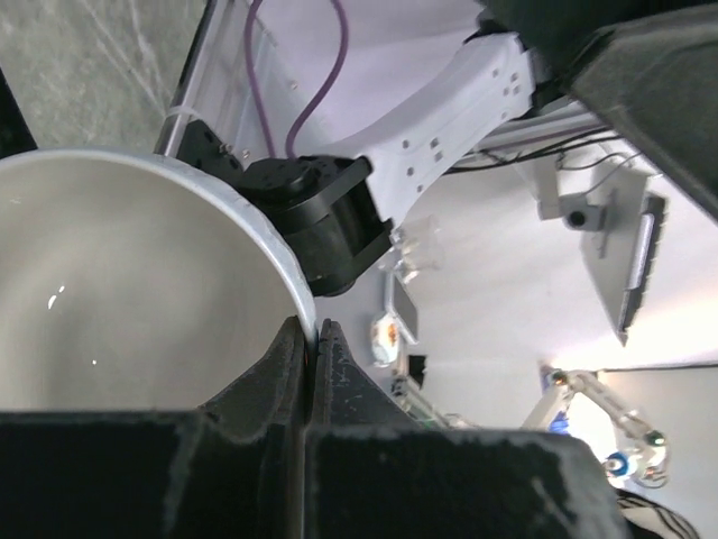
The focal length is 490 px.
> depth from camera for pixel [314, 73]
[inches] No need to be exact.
23 in
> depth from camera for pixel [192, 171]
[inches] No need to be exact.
5 in
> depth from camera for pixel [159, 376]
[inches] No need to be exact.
7 in
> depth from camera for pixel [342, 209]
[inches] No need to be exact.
12 in
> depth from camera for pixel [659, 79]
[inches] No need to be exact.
4 in
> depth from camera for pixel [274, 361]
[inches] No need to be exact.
4 in
